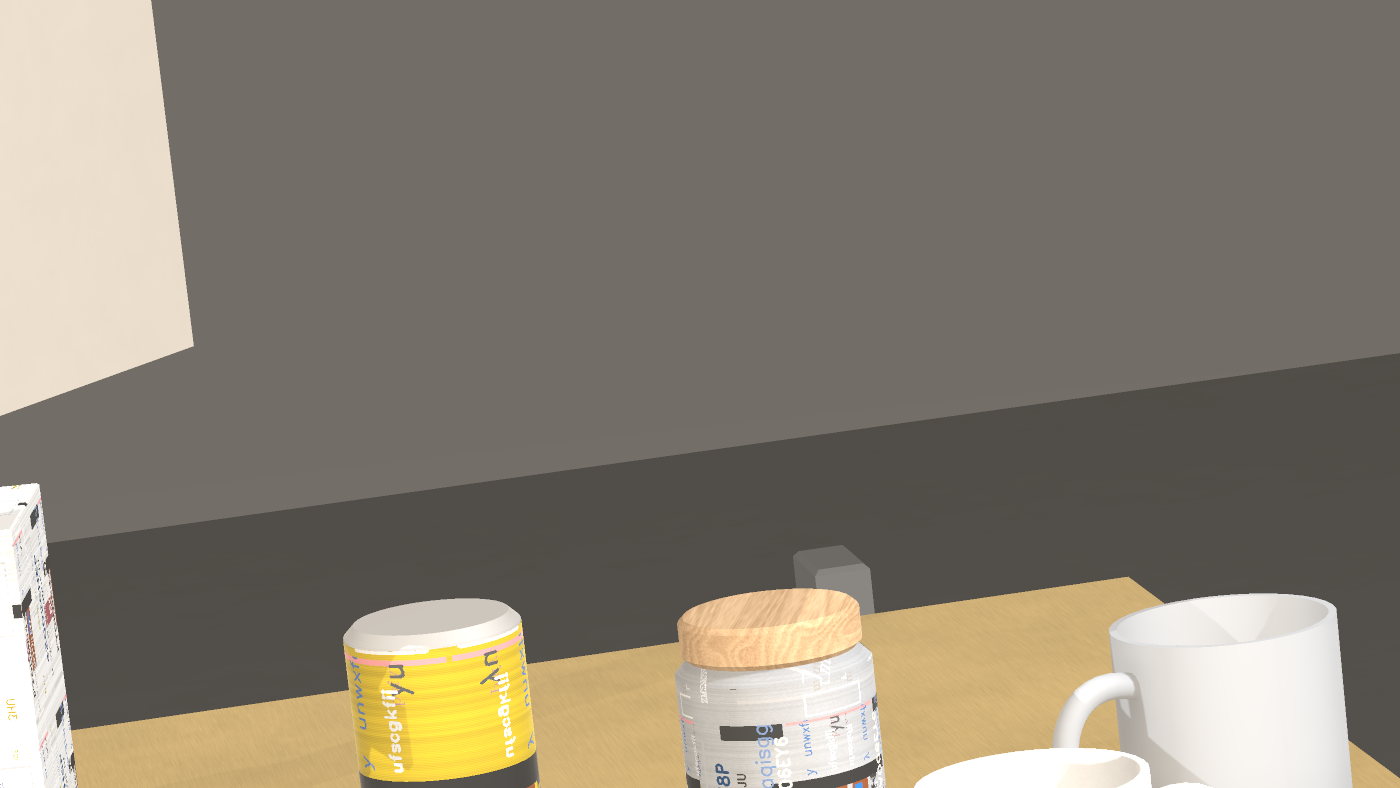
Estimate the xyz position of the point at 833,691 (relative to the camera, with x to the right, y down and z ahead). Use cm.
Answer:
(4.6, 10.2, 216.2)

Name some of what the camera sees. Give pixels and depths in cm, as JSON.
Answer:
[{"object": "jar", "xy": [778, 693], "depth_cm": 215.5}]

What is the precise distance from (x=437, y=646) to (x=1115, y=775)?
283 millimetres

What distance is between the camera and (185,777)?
8.657 feet

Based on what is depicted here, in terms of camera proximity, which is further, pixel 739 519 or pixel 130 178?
pixel 130 178

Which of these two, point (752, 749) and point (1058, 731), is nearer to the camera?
point (752, 749)

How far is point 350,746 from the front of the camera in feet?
8.734

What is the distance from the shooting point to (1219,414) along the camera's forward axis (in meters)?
6.627

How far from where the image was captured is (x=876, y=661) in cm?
271.4

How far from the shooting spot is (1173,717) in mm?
2304

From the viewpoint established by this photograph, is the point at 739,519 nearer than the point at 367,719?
No

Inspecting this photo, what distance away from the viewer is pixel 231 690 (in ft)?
19.101

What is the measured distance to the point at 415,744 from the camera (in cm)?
229.2

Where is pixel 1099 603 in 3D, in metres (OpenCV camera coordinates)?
(0.177, 0.093, 2.779)

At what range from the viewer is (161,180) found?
7721 mm

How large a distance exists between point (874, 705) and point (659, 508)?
427.1cm

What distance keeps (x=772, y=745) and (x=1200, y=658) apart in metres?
0.210

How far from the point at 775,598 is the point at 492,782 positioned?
159 mm
